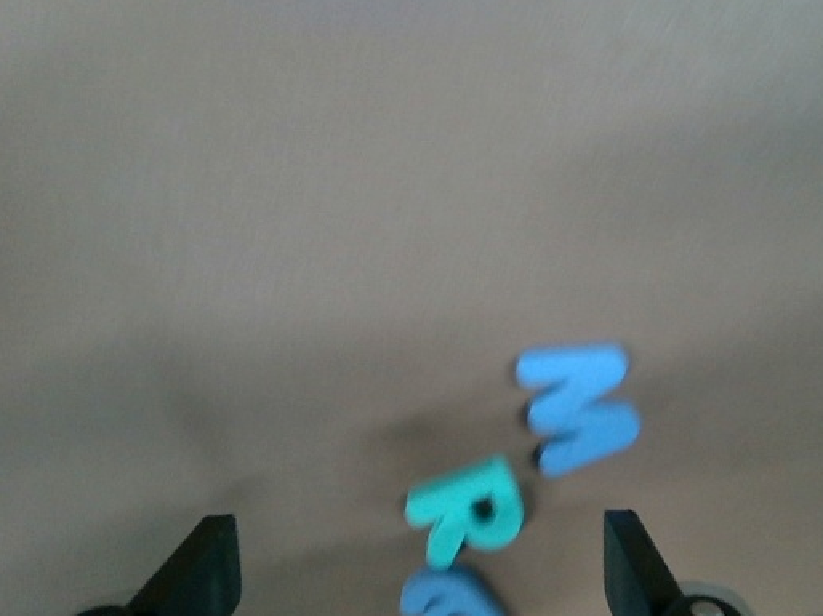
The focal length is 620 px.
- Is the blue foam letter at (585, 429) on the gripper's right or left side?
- right
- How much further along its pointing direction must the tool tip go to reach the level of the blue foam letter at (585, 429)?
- about 25 millimetres
